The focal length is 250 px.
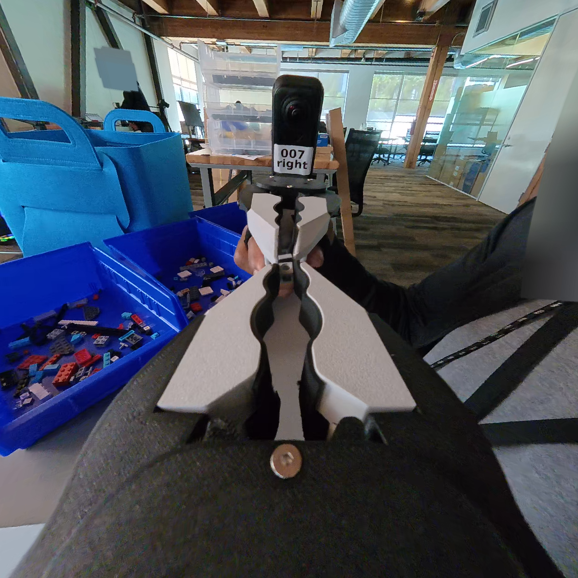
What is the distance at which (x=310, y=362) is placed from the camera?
76 millimetres

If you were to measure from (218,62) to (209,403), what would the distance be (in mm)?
1829

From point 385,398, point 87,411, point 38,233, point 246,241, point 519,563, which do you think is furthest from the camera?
point 38,233

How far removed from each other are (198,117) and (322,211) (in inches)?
240.67

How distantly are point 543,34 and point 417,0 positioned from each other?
8.901ft

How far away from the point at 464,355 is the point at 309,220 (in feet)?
0.710

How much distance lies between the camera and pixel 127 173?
1.598ft

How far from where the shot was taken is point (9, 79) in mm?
3327

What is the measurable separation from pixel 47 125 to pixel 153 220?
4.269m

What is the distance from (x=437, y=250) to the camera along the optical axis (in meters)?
2.788

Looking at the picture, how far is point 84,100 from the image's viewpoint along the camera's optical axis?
4.361 m

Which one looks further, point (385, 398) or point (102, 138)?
point (102, 138)

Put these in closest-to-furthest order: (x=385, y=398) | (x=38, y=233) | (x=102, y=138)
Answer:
(x=385, y=398)
(x=38, y=233)
(x=102, y=138)

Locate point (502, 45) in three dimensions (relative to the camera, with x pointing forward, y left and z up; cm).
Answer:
(439.4, -364.7, 414.7)

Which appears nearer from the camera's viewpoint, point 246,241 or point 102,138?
point 246,241

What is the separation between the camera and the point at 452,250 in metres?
2.800

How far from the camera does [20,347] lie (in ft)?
1.249

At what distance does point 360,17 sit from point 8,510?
19.375ft

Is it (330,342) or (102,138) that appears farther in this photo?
(102,138)

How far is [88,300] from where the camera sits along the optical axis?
0.487m

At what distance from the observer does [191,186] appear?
448.4cm

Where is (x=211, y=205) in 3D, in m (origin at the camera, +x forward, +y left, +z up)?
(1.653, 0.512, 0.543)

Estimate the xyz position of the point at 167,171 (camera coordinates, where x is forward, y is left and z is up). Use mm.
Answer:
(619, 299, 288)
